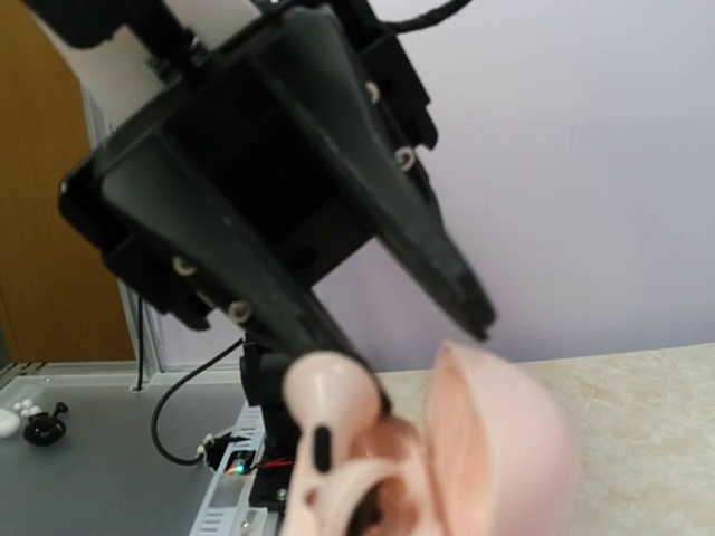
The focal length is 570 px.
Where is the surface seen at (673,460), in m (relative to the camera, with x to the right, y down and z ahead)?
(0.323, 0.193, 0.511)

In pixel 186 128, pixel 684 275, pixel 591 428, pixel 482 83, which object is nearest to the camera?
pixel 186 128

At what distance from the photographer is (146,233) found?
0.389 feet

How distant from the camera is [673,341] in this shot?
78.3 cm

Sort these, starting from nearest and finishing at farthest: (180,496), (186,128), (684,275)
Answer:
(186,128) < (180,496) < (684,275)

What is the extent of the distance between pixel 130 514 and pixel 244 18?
52.5 cm

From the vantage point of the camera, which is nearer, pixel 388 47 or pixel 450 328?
pixel 388 47

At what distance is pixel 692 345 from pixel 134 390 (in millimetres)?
793

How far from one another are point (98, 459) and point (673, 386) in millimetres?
695

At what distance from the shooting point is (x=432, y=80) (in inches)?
27.28

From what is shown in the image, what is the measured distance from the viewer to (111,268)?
5.76 inches

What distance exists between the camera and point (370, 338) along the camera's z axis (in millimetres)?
810

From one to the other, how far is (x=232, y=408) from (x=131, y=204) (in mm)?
632

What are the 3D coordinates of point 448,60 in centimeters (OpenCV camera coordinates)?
(12.1, -25.9, 68.2)

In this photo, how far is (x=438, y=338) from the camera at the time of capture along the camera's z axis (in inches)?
31.47

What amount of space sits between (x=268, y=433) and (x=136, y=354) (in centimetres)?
32.0

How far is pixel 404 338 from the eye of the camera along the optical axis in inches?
31.67

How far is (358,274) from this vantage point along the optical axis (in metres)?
0.78

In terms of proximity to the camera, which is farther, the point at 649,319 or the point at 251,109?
the point at 649,319

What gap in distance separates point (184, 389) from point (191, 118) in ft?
2.29

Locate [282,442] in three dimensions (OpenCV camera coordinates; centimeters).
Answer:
(-7.3, 18.2, 57.7)

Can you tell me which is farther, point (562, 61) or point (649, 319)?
point (649, 319)

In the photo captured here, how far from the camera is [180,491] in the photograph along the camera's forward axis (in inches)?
21.72
